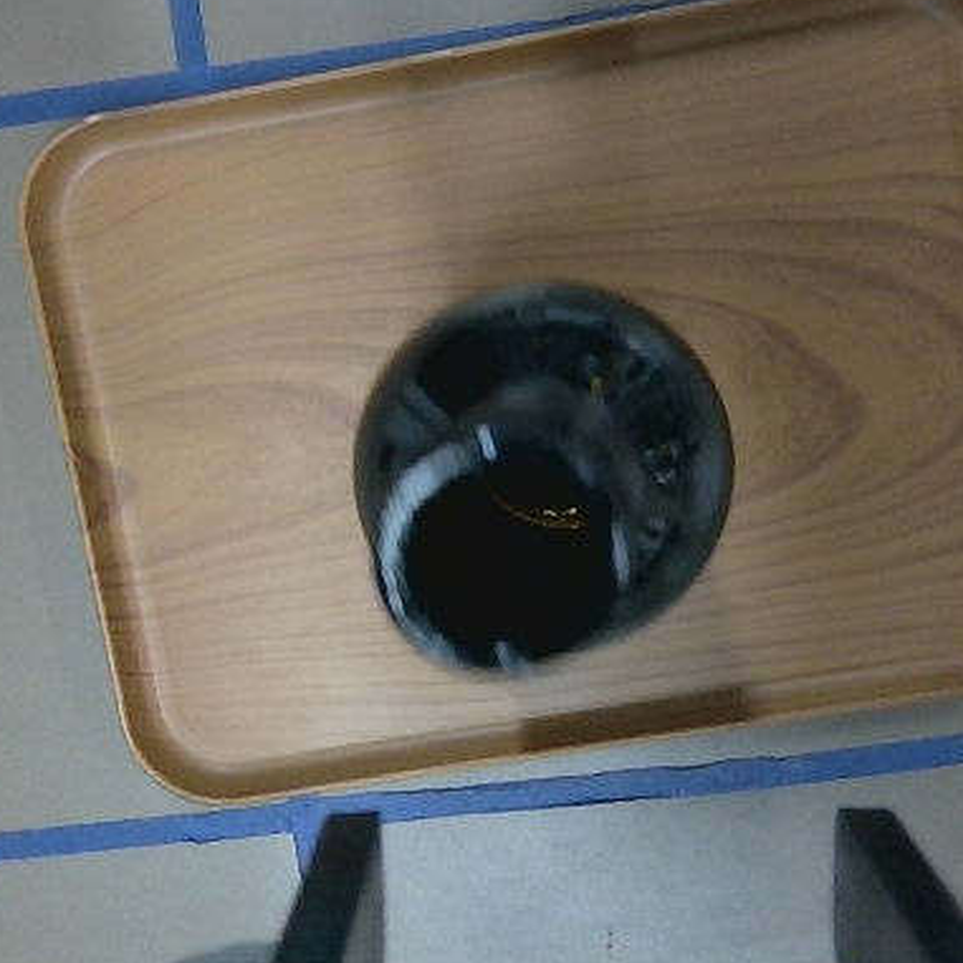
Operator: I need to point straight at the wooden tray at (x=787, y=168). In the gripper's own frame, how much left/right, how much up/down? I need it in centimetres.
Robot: 7 cm to the right and 12 cm up.
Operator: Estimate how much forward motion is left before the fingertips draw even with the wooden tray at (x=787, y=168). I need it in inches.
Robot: About 9 in.
